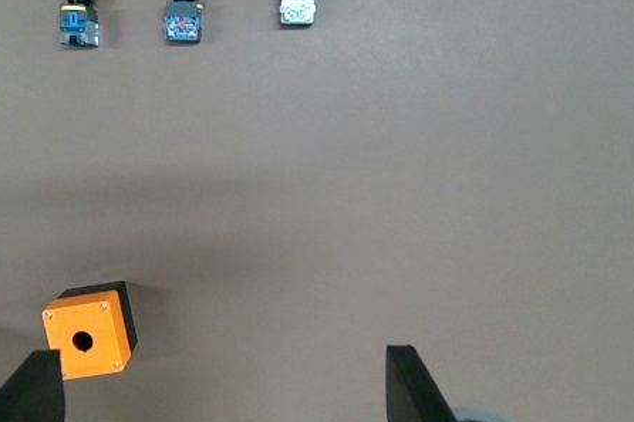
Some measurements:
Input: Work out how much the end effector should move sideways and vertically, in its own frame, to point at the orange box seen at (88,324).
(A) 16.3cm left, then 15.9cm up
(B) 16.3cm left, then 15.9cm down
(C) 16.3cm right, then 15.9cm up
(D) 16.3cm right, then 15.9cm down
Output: B
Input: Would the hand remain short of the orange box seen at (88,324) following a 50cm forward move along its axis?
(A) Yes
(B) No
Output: B
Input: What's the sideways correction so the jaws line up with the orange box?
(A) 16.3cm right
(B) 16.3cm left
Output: B
